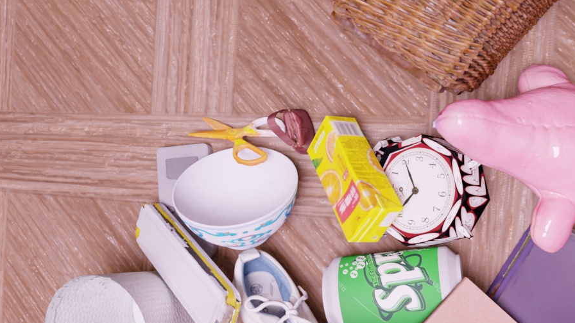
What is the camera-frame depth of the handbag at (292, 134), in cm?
65.0
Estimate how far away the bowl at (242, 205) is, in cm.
68.6
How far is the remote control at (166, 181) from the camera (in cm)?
75.4
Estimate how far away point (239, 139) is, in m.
0.713
